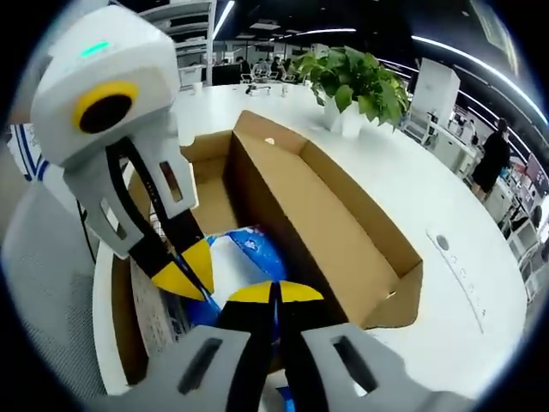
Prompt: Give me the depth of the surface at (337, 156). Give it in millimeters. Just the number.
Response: 421

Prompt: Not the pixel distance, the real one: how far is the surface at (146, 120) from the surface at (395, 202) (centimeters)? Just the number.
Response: 39.8

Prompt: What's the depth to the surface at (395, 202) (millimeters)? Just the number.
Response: 313

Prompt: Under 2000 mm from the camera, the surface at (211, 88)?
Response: yes

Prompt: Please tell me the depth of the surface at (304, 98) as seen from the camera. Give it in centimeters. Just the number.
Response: 93.7

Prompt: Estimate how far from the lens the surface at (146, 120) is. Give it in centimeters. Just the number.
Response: 6.8

